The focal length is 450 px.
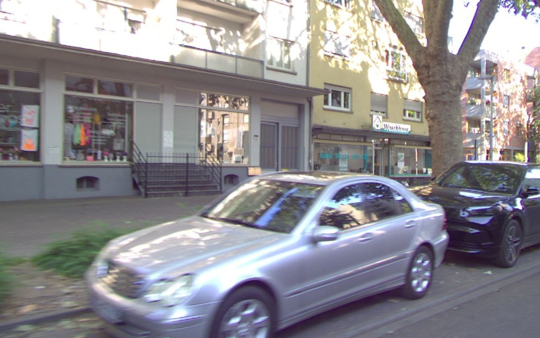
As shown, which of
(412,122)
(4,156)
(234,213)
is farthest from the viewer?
(412,122)

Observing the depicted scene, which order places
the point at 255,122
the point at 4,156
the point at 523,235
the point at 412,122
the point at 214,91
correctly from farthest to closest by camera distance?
the point at 412,122 → the point at 255,122 → the point at 214,91 → the point at 4,156 → the point at 523,235

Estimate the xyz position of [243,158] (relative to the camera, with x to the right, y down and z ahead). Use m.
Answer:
(-1.22, -0.49, 20.69)

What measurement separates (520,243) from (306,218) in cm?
405

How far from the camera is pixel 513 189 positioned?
24.2ft

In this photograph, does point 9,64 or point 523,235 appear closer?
point 523,235

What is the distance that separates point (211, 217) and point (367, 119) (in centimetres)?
2247

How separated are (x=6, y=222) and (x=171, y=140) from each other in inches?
321

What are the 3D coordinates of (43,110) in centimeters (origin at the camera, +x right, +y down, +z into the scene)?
(-748, -185, 1458)

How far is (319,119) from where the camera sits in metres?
23.1

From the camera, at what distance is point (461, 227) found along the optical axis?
6851 mm

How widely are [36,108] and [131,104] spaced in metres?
3.56

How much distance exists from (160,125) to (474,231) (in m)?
13.0

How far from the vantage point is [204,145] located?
2215 centimetres

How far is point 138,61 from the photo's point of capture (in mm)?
15208

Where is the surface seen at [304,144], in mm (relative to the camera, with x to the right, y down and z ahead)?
(1694, -1200, 22261)

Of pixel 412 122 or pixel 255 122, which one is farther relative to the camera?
pixel 412 122

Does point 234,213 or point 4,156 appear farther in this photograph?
point 4,156

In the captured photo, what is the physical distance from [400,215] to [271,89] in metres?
16.1

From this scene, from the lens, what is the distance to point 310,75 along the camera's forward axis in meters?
22.5

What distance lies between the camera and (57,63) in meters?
14.6

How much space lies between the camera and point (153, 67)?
52.6 feet

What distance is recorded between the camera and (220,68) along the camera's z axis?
1841 centimetres
